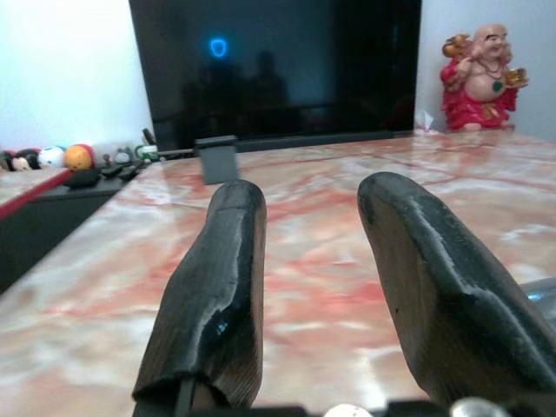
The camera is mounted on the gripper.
depth of the spot at pixel [76, 341] (metres): 0.268
depth of the spot at pixel [271, 400] (metres): 0.204
depth of the spot at pixel [106, 261] (metres): 0.389
depth of the spot at pixel [490, 110] (metres): 1.373
